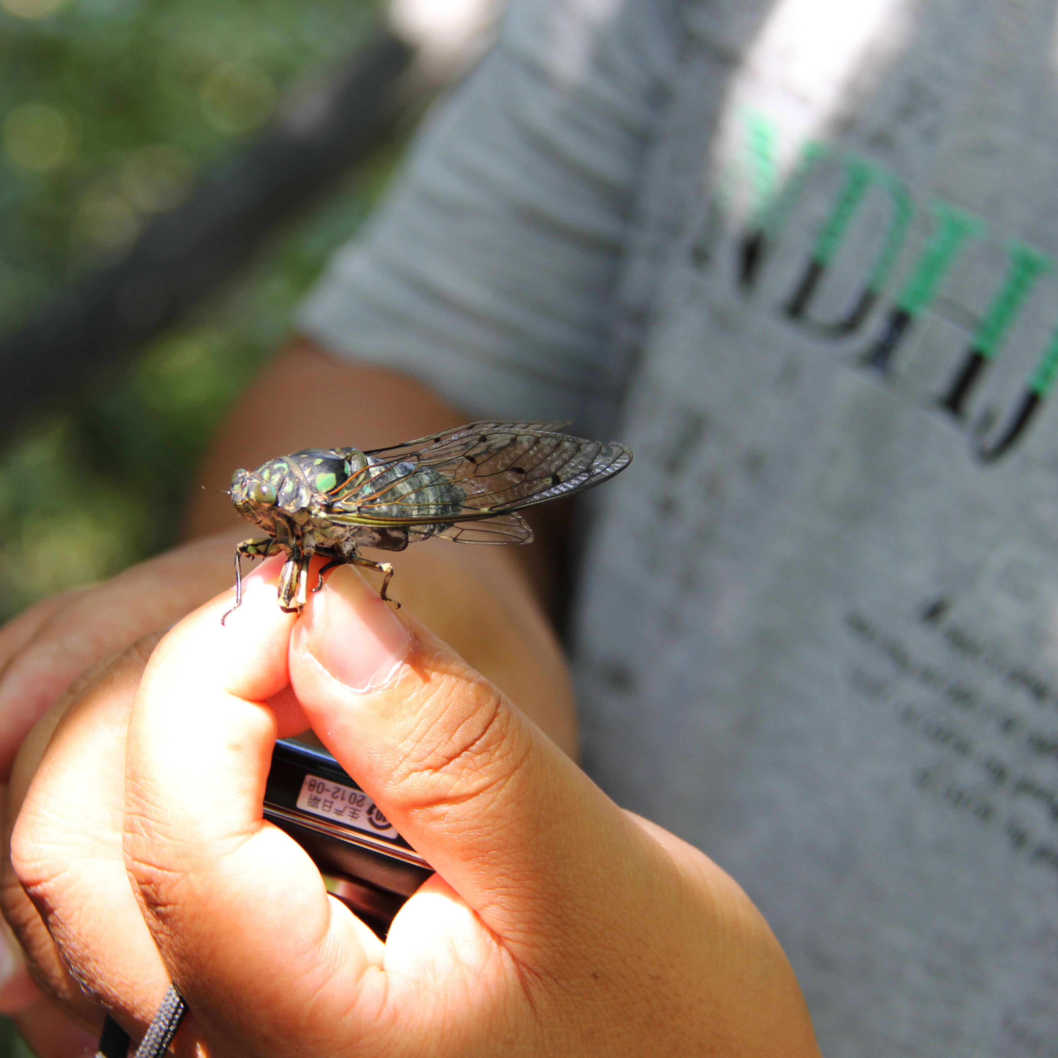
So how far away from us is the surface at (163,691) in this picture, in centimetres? roughly 15.3 cm
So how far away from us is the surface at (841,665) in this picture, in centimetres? roughly 21.3 cm
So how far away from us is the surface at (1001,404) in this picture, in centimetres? roughly 19.9 cm
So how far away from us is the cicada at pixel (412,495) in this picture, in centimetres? roughly 19.9 cm
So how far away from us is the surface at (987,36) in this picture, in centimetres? roughly 20.3 cm
